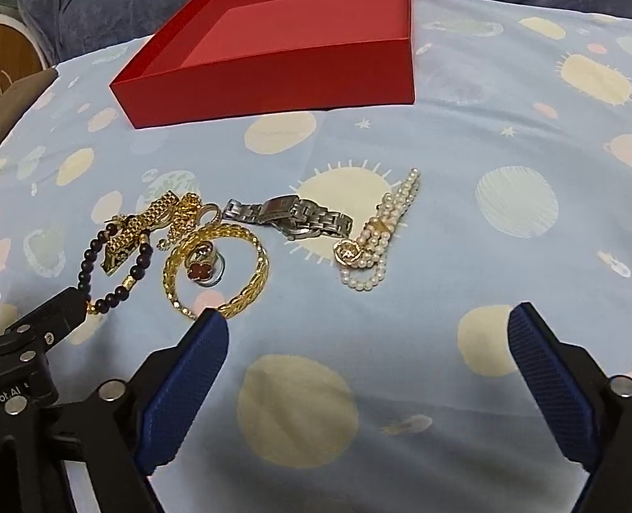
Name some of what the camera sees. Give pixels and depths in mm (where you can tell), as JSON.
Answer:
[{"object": "pearl bracelet", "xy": [377, 238]}, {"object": "red box", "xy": [270, 94], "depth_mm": 249}]

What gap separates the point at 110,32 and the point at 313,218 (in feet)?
3.507

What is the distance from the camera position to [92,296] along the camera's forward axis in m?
0.212

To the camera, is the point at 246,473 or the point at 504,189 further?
the point at 504,189

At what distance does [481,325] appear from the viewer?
0.155 metres

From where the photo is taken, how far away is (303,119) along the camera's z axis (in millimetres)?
253

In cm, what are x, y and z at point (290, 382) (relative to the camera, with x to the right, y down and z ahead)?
(-1.2, 5.4, 16.1)

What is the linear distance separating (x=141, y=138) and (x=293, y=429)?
0.840 feet

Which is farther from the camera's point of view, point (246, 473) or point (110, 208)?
point (110, 208)

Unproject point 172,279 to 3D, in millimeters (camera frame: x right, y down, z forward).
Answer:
(-80, 15, 206)

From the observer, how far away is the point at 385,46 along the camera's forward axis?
201 millimetres

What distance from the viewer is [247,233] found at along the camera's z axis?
0.209 m

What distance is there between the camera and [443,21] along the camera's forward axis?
28.9 cm

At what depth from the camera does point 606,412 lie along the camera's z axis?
0.062m

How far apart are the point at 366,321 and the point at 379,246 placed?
0.119 ft

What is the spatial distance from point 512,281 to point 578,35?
0.900 feet

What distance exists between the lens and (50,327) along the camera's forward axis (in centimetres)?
13.9

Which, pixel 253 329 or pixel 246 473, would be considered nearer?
pixel 246 473
